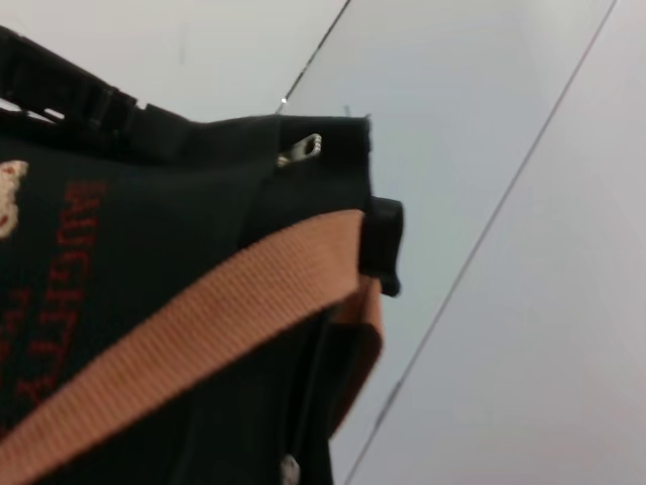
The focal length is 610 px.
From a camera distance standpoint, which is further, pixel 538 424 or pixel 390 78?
pixel 390 78

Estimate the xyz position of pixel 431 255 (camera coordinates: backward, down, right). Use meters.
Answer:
(-0.606, 0.011, 0.101)

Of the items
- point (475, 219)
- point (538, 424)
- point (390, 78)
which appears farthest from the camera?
point (390, 78)

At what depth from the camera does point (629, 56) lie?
580 millimetres

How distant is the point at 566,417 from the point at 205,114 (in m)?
0.557

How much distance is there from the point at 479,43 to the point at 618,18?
0.146 metres

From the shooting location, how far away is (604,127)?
0.561 metres

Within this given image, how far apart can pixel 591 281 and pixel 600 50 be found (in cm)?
24.6

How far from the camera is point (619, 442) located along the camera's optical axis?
44.0 centimetres

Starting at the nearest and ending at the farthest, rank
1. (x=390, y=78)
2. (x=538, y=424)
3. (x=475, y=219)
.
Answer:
(x=538, y=424)
(x=475, y=219)
(x=390, y=78)

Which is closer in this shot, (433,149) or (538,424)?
(538,424)

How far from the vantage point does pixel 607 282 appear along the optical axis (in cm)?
49.6

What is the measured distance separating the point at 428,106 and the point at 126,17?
0.358 m

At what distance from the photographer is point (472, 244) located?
0.584 meters

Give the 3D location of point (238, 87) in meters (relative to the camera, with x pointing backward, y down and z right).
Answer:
(-0.810, -0.207, -0.120)

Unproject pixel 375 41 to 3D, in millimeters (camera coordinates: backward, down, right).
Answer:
(-804, -264, 60)

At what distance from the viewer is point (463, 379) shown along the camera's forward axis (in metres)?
0.530

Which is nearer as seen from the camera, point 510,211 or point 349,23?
point 510,211

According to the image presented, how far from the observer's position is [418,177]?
2.165 ft

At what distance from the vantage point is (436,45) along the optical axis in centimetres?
73.6

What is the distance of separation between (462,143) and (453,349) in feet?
0.737

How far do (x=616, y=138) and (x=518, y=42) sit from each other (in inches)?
7.00

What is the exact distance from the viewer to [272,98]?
84.4 centimetres
